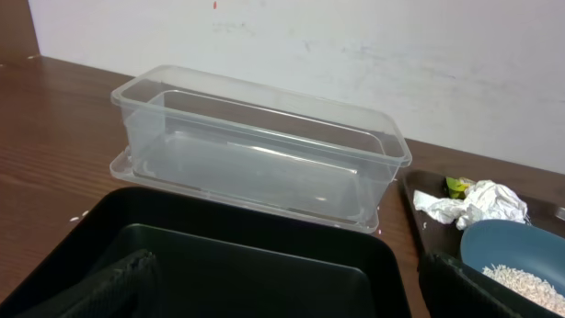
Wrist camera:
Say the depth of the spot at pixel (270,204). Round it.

Estimated at 36 centimetres.

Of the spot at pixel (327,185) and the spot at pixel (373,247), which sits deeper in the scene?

The more distant is the spot at pixel (327,185).

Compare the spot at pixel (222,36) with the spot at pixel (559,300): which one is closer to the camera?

Should be the spot at pixel (559,300).

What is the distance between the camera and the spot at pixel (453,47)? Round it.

52 centimetres or so.

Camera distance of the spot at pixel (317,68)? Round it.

It's about 56 centimetres away.

